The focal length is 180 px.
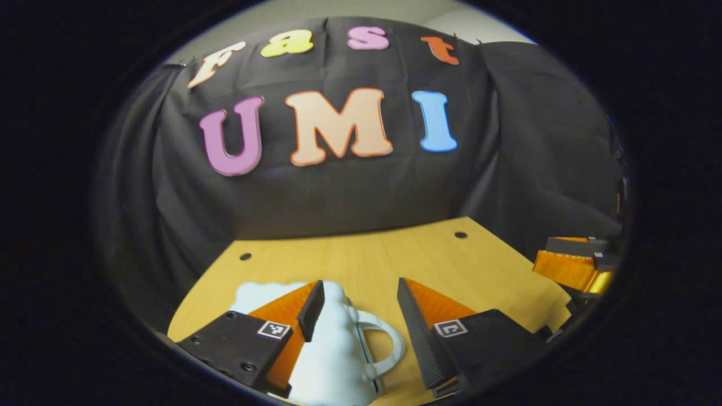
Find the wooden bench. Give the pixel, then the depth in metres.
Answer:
[395,259], 0.533 metres

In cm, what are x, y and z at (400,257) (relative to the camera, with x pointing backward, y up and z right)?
(-53.9, -18.0, 12.7)

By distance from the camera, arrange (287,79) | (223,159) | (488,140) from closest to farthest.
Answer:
(287,79)
(223,159)
(488,140)

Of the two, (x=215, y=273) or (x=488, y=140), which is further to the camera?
(x=488, y=140)

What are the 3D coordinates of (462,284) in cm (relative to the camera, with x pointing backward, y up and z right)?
(-38.2, -23.3, 27.2)

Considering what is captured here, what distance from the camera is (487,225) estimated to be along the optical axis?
69.6 centimetres

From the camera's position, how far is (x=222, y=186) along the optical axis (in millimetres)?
554

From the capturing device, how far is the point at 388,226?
70.6 centimetres

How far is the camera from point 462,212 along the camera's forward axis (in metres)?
0.723

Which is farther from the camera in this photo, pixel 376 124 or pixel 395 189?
pixel 395 189

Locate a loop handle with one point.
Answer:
(389,343)

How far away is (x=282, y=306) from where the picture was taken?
0.092m

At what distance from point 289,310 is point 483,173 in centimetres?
87.0

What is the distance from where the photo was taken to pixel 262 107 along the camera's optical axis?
0.466m

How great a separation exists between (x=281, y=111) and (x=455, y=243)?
2.609ft

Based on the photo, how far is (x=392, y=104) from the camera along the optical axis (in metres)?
0.527

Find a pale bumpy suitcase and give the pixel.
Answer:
(333, 361)

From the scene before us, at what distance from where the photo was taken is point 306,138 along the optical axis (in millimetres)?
537

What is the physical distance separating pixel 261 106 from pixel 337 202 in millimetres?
488

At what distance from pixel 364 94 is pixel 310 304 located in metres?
0.648
